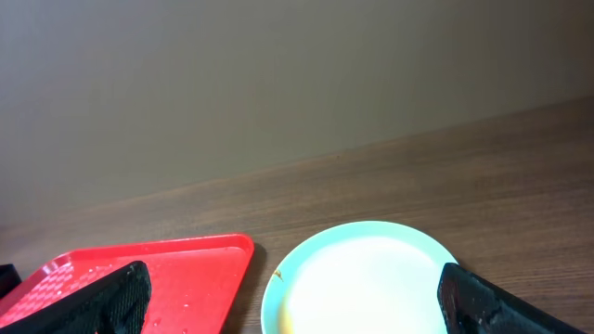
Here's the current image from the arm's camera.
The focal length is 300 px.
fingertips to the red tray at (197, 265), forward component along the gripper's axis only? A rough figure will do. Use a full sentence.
In the pointing direction, the distance still to close between the jaws and the red tray at (197, 265) is 24 cm.
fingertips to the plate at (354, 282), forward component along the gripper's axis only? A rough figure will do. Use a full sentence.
In the pointing direction, the distance still to close between the jaws and the plate at (354, 282) is 16 cm.
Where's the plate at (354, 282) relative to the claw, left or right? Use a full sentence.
In this image, the plate at (354, 282) sits on the gripper's right.
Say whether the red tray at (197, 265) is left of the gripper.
Yep.
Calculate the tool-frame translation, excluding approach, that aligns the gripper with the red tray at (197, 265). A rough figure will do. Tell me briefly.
You'd move 13 cm to the left and 22 cm down.
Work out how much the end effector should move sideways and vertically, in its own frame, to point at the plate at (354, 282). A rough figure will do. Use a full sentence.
The gripper should go 6 cm to the right and 17 cm down.
